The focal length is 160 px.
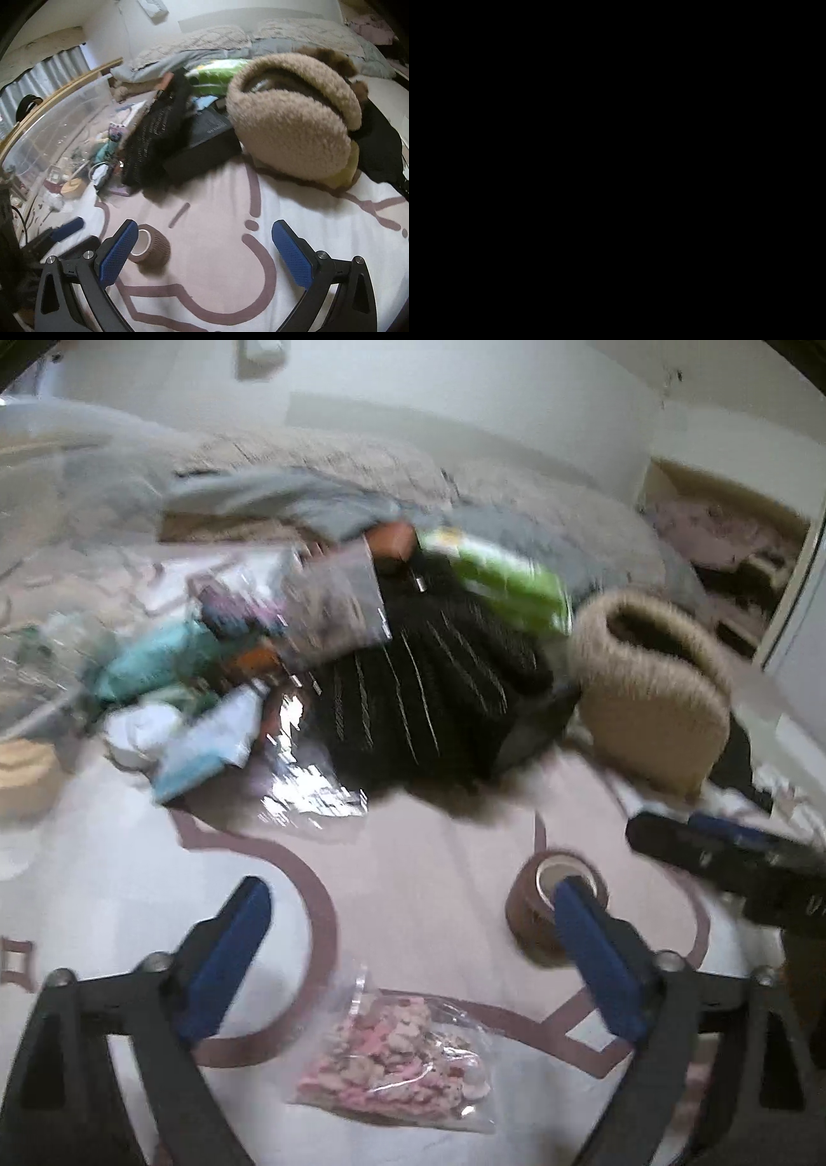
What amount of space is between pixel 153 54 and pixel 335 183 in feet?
3.125

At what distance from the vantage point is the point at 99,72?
73.8 cm

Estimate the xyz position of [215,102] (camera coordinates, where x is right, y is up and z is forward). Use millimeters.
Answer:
(18, 141, 278)

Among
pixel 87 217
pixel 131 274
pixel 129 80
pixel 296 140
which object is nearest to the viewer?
pixel 296 140

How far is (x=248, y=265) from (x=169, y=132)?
0.501 feet

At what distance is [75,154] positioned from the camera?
304mm

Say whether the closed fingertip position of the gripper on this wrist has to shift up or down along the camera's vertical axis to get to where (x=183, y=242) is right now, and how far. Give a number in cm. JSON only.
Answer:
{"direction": "down", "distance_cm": 3.2}

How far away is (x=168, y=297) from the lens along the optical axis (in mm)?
112

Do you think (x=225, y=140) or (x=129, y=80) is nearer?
(x=225, y=140)

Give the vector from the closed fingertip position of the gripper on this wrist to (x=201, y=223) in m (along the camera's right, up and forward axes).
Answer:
(-0.006, -0.013, 0.031)

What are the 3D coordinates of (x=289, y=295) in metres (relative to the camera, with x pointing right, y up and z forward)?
(0.068, -0.097, 0.087)

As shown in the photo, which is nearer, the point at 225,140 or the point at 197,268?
the point at 197,268

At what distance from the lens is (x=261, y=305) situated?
90mm

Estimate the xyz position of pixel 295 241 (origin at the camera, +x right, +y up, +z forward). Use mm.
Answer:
(53, -38, 77)

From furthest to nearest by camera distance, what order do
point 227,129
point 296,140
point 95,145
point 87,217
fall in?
point 95,145 > point 87,217 > point 227,129 > point 296,140

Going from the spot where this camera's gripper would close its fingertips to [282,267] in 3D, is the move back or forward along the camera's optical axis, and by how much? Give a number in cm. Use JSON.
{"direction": "back", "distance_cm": 2.2}

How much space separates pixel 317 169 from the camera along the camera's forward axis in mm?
119

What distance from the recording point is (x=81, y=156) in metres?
0.306

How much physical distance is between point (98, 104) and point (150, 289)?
437mm

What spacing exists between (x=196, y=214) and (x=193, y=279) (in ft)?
0.234

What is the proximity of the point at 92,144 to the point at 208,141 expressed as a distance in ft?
1.068

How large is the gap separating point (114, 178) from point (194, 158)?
17.2cm

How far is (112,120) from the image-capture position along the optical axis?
0.411 meters

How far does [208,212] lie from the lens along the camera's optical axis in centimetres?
16.8

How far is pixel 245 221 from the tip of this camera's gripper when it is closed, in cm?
4.3

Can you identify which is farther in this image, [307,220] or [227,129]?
[227,129]

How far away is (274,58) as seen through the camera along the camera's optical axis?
0.125 meters
